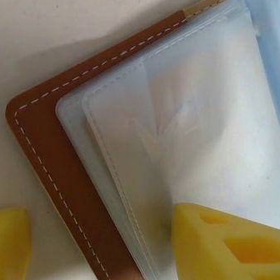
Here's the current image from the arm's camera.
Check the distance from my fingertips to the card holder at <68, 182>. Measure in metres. 0.015 metres.
